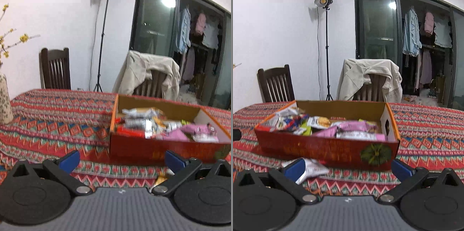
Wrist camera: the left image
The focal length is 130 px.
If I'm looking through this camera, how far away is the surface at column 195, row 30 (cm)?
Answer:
Around 186.5 centimeters
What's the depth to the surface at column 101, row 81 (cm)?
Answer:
Around 179.5 centimeters
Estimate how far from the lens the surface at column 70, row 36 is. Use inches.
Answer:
Around 39.0 inches
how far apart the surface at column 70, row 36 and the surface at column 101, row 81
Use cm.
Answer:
Around 86.5 centimeters
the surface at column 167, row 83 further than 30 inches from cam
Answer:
Yes
